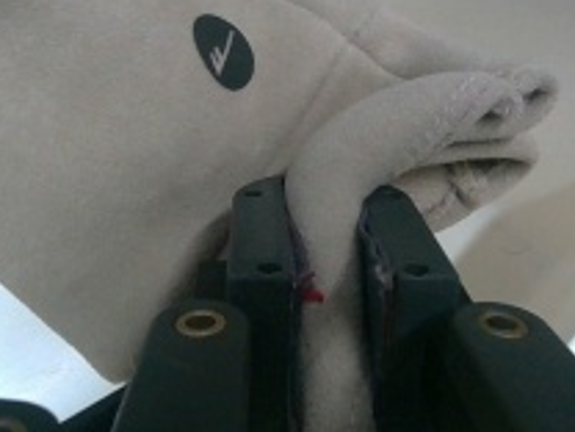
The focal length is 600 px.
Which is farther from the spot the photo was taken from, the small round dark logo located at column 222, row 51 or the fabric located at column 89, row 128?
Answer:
The small round dark logo is further away.
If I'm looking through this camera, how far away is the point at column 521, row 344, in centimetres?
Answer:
It's roughly 7.0cm from the lens.
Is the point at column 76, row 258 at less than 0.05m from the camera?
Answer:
no
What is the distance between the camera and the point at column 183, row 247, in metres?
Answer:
Its depth is about 0.109m.
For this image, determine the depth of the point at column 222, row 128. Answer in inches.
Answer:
It's 4.9in away.
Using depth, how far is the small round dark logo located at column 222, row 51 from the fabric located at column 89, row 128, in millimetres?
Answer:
I get 41mm.
